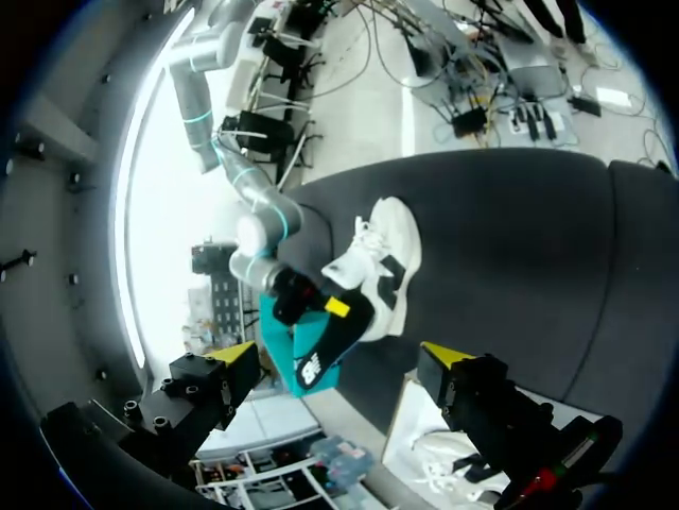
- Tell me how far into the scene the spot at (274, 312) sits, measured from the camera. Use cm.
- ~45.2 centimeters
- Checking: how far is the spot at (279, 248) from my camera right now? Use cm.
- ~110.3 centimeters
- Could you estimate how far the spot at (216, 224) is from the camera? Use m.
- ~2.779 meters
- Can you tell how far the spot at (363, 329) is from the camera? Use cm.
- ~39.6 centimeters
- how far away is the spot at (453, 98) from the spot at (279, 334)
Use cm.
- ~142.8 centimeters
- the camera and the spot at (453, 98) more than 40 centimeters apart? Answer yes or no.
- yes
